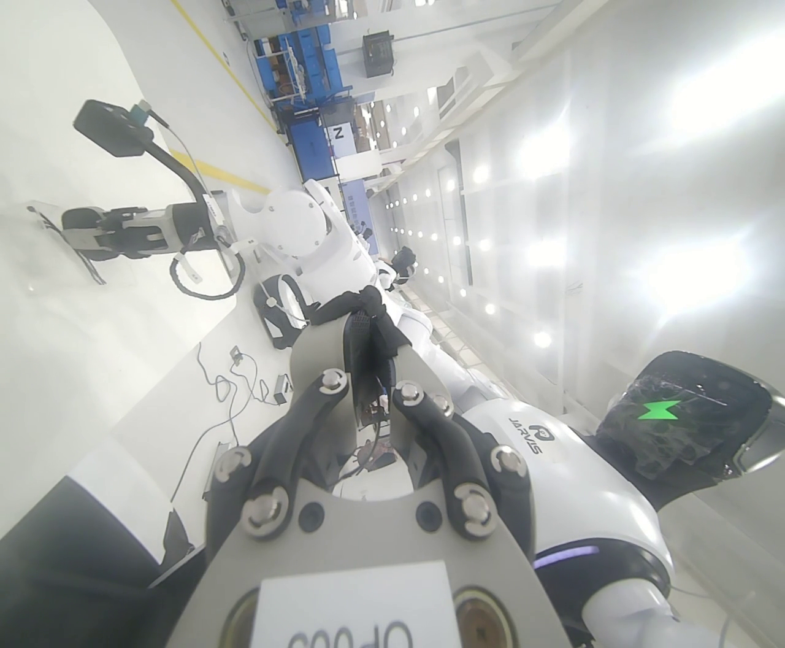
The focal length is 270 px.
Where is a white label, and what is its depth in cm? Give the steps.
Pixel: (402, 606)
Endpoints: (258, 604), (452, 604)
Size in the image = 452 − 258 = 194 px
True size ≈ 3.3 cm
Distance = focal length × true size ÷ size in the image = 270 × 3.3 ÷ 194 = 4.6 cm
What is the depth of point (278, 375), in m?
2.517
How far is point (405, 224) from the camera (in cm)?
736.5
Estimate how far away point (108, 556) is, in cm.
55.3
